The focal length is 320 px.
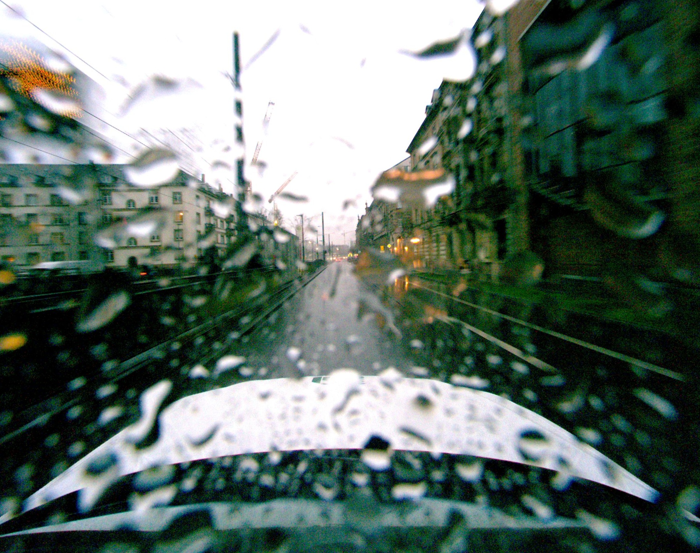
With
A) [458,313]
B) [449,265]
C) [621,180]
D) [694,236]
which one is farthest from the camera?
[449,265]

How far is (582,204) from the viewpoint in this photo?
40.3ft

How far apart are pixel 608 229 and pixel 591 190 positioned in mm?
2662

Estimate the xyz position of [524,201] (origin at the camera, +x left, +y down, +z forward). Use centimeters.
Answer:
(-821, -355, 1532)

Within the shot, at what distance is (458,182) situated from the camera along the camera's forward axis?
24.6 meters

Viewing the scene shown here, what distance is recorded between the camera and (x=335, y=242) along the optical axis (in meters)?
60.1

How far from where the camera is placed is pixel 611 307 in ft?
28.4

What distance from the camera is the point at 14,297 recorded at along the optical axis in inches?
90.9

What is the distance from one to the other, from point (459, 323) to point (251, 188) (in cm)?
698

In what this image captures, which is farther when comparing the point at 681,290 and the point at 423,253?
the point at 423,253

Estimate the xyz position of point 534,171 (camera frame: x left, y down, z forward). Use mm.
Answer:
(-8238, -4689, 14532)

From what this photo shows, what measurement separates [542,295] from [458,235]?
16.0 metres

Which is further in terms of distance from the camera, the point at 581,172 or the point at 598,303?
the point at 581,172

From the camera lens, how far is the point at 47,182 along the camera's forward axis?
48472 mm

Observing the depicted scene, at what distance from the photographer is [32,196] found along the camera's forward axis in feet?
159

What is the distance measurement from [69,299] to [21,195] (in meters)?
68.6

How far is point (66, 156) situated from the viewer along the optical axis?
310cm

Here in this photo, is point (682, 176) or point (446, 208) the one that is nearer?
point (682, 176)

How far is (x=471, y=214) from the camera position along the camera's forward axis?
2280cm

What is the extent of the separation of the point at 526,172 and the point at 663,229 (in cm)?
581

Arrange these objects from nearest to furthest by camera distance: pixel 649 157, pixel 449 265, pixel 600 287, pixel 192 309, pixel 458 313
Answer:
pixel 192 309 < pixel 458 313 < pixel 649 157 < pixel 600 287 < pixel 449 265

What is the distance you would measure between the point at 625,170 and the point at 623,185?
3.75ft

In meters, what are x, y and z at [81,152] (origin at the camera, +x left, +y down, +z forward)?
(2.82, -1.28, 3.12)
